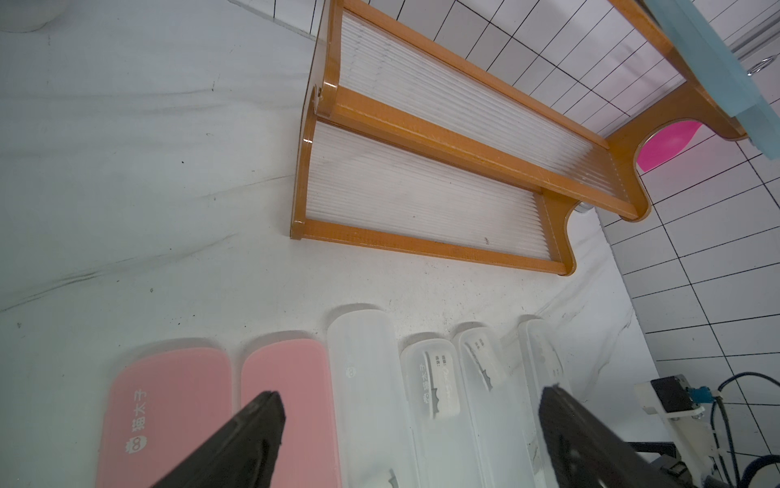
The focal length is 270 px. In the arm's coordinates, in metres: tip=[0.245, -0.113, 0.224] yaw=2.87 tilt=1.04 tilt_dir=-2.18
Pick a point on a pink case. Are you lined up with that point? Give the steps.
Pink case: pixel (288, 368)
Spot straight below the gripper: (294, 396)
Offset right in the picture ≈ -0.009 m
Offset up in the picture ≈ 0.021 m
Picture right, in the arm's axes = (cos(yaw), sin(yaw)) = (cos(2.87), sin(2.87)) = (-0.963, 0.268)
Picture up, in the arm's axes = (-sin(yaw), cos(yaw)) = (-0.268, -0.963)
Move = offset right · picture right + offset up · picture up = -0.009 · (-0.963, 0.268) + 0.021 · (-0.268, -0.963) = (0.003, -0.023) m
New position = tip + move = (0.245, -0.113) + (0.003, -0.023) = (0.248, -0.136) m
Distance to move = √(0.003² + (-0.023)²) = 0.023 m
Lined up (within 0.02 m)? 0.023 ≥ 0.02, so no
